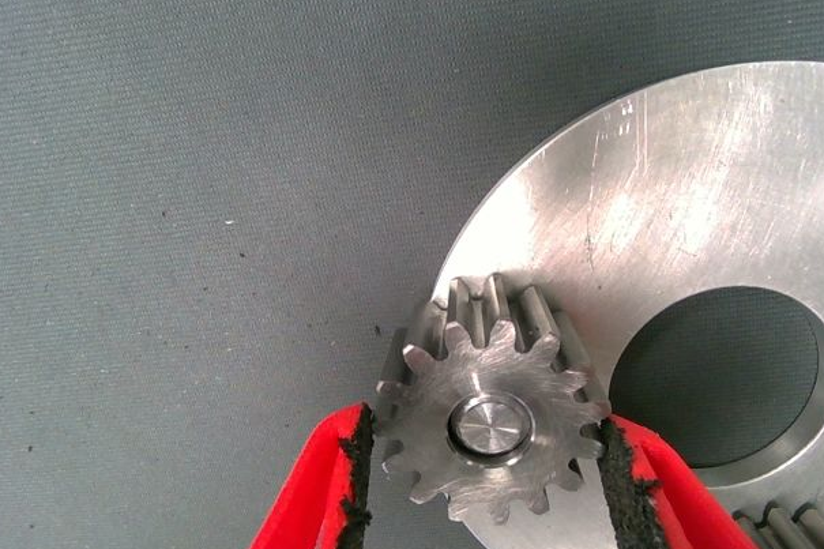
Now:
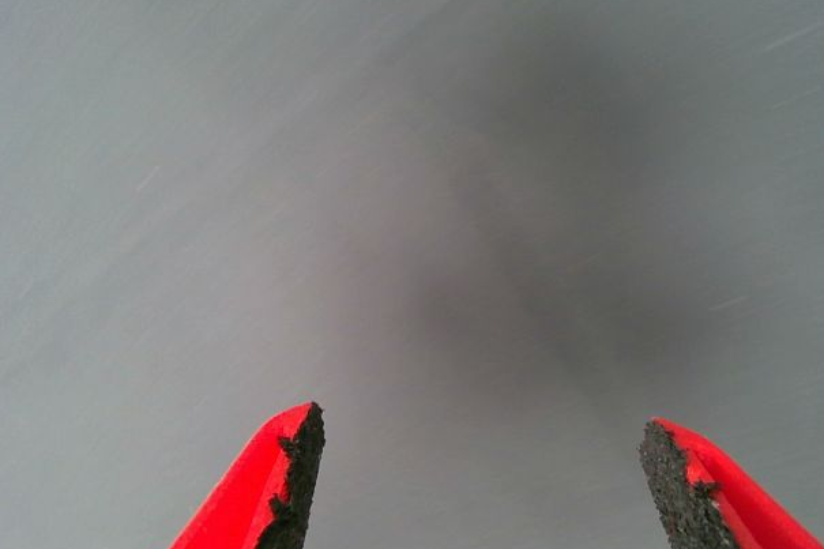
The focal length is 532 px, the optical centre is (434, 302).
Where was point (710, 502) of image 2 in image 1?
on the gripper
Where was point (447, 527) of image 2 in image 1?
out of view
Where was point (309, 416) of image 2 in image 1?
on the gripper
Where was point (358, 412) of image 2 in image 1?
out of view
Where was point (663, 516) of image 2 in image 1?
on the gripper
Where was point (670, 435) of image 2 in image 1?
on the gripper
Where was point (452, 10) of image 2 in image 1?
out of view
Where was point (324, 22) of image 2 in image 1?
out of view
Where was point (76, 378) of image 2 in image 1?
out of view
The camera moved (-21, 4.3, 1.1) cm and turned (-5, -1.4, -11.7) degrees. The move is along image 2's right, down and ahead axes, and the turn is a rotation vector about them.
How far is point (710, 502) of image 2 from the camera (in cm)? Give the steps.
Same point in image 1: it moves with the camera, so can't triangulate
Estimated depth: about 7.3 cm
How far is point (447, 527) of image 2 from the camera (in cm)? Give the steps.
Same point in image 1: out of view, so can't triangulate
Estimated depth: about 20.2 cm
